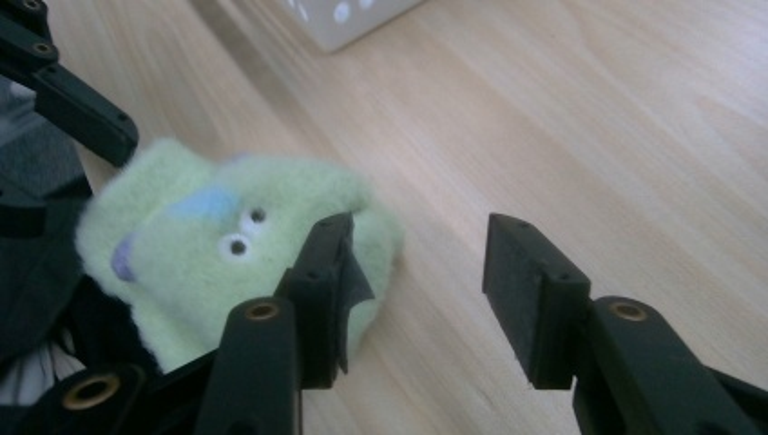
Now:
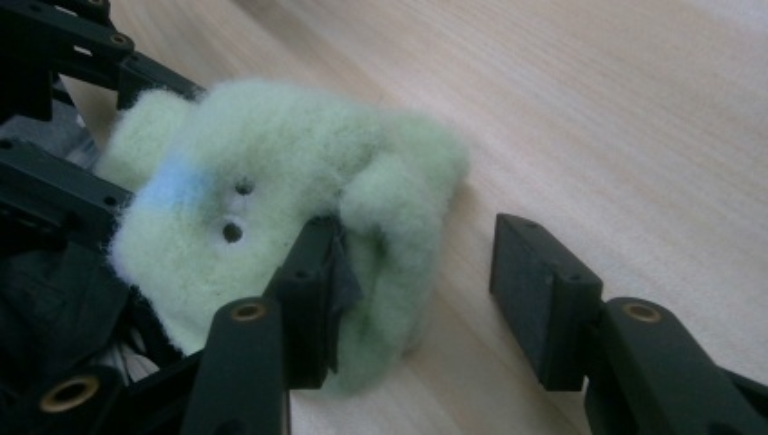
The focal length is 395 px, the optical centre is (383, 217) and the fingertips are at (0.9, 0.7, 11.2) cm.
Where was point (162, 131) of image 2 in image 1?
[172, 173]
